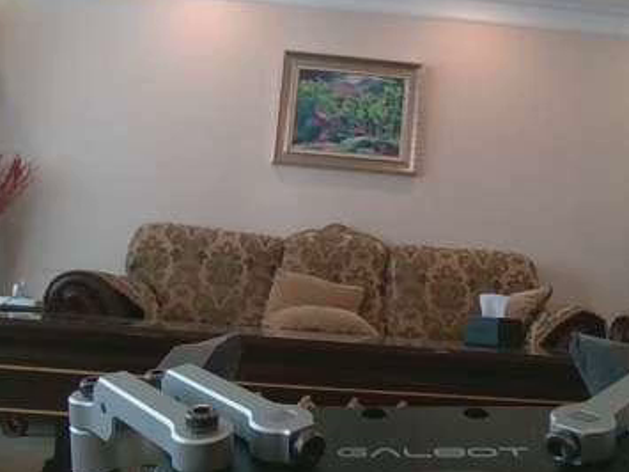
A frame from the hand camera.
closer one? point (321,302) / the table seen at (261,369)
The table seen at (261,369).

Give the depth of point (422,114) relative to the camera. (Unit: centimeters)
382 centimeters.

How far does the camera sit from point (183,41) in centimeters?
388 centimeters.

Quick one: depth of point (621,23) in centimeters?
387 centimeters.

